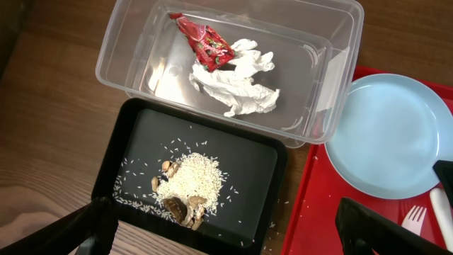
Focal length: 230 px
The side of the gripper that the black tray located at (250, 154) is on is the right.
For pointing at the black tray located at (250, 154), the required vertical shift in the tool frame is down.
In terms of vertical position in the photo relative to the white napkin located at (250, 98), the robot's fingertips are further down.
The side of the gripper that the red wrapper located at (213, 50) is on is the left.
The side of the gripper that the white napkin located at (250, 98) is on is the right.
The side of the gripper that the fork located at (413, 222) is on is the right.
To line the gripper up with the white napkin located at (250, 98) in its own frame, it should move 4 centimeters to the right and 4 centimeters down.
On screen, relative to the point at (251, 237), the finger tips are higher.
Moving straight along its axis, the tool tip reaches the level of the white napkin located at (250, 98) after 26 centimeters.
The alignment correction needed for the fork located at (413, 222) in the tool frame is 27 centimeters to the right and 20 centimeters down.
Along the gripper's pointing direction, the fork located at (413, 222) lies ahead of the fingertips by 17 centimeters.
